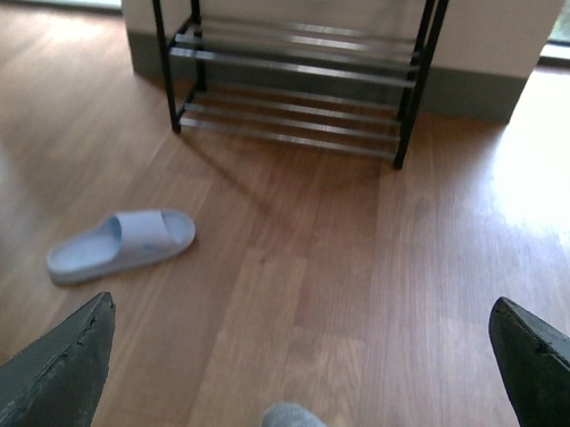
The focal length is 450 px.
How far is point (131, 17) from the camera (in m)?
1.083
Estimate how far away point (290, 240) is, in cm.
76.8
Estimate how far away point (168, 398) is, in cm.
58.7
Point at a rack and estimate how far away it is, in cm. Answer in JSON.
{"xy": [263, 110], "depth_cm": 104.6}
